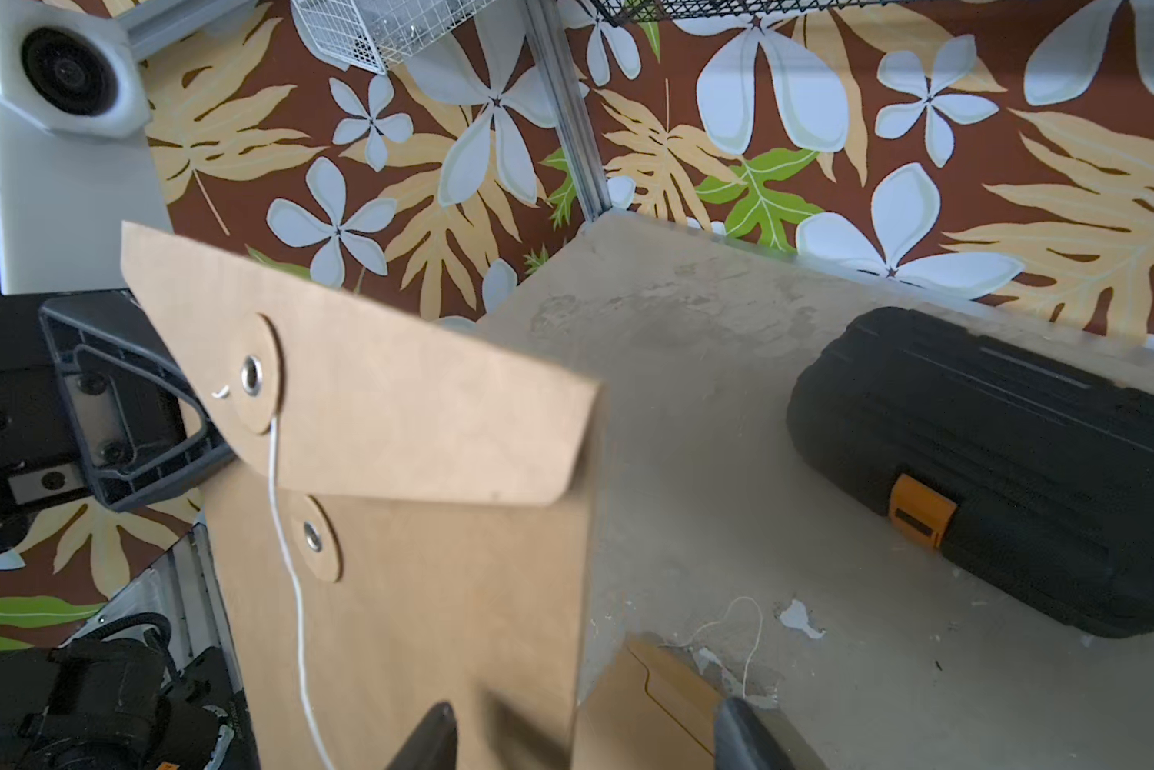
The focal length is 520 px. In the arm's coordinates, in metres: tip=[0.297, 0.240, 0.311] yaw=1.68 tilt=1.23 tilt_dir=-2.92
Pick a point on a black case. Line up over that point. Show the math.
Black case: at (1106, 490)
Going straight down, the gripper lands at: (586, 728)
Error right in the image: about 0.250 m
Error up in the image: about 0.159 m
Image right, in the arm's axes = (cos(yaw), sin(yaw)) = (cos(1.68), sin(1.68)) = (-0.109, 0.994)
Image up, in the arm's axes = (-sin(yaw), cos(yaw)) = (-0.994, -0.109)
Move = error right * image right + error up * image up = 0.250 * (-0.109, 0.994) + 0.159 * (-0.994, -0.109) = (-0.185, 0.231) m
Goal = tip + move = (0.297, 0.240) + (-0.185, 0.231) = (0.112, 0.471) m
Distance to move = sqrt((-0.185)^2 + 0.231^2) = 0.296 m
Already lined up (within 0.02 m)? 0.296 >= 0.02, so no
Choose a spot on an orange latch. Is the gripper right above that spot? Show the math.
Orange latch: at (922, 509)
Going straight down, the gripper lands at: (586, 728)
Error right in the image: about 0.163 m
Error up in the image: about 0.179 m
Image right, in the arm's axes = (cos(yaw), sin(yaw)) = (cos(1.68), sin(1.68)) = (-0.109, 0.994)
Image up, in the arm's axes = (-sin(yaw), cos(yaw)) = (-0.994, -0.109)
Move = error right * image right + error up * image up = 0.163 * (-0.109, 0.994) + 0.179 * (-0.994, -0.109) = (-0.196, 0.143) m
Goal = tip + move = (0.297, 0.240) + (-0.196, 0.143) = (0.101, 0.383) m
Distance to move = sqrt((-0.196)^2 + 0.143^2) = 0.243 m
Lined up (within 0.02 m)? 0.243 >= 0.02, so no
